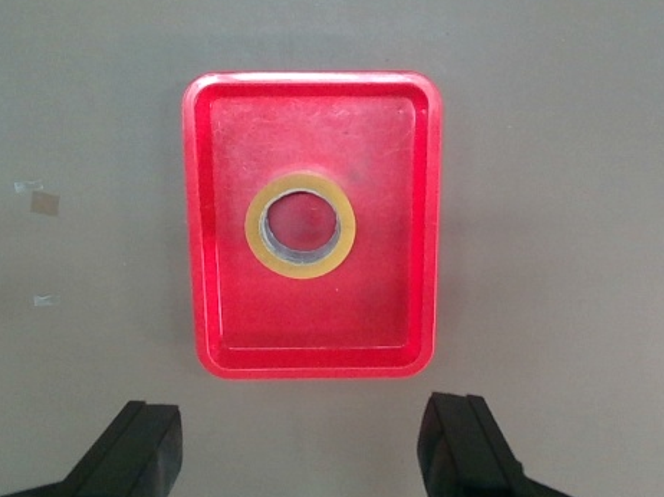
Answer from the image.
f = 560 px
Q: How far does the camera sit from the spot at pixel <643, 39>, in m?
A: 0.572 m from the camera.
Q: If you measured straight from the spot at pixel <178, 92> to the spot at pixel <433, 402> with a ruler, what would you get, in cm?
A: Approximately 47.0 cm.
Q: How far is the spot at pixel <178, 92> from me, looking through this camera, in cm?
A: Maybe 58.7 cm.
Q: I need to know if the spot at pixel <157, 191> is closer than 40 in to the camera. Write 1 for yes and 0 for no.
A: 1
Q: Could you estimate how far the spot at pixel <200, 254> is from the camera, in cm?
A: 59.9 cm, roughly.
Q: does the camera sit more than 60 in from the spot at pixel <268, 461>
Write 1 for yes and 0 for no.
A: 0
